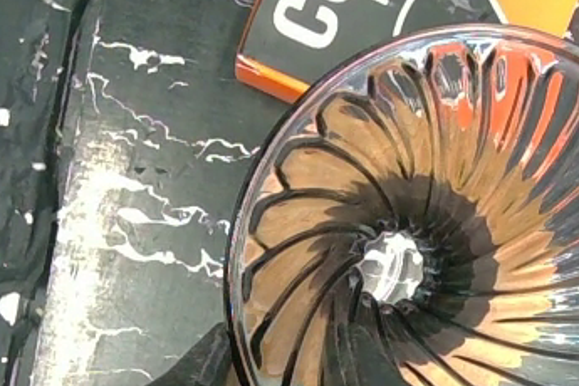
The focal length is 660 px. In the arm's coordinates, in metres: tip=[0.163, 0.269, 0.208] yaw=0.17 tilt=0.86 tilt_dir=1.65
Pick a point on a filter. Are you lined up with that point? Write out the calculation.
Filter: at (464, 185)
Going straight down, the gripper lands at: (250, 282)
Error right in the image ≈ 0.050 m
Error up in the image ≈ 0.037 m
Image right, in the arm's axes = (cos(yaw), sin(yaw)) = (cos(0.17), sin(0.17)) = (0.986, 0.169)
Image up, in the arm's axes = (-sin(yaw), cos(yaw)) = (-0.169, 0.986)
Move = error right × image right + error up × image up = 0.050 × (0.986, 0.169) + 0.037 × (-0.169, 0.986) = (0.043, 0.045) m
New position = tip + move = (0.163, 0.269) + (0.043, 0.045) = (0.206, 0.314) m
Length of the move = √(0.043² + 0.045²) = 0.062 m
Lined up (within 0.02 m)? 0.062 ≥ 0.02, so no
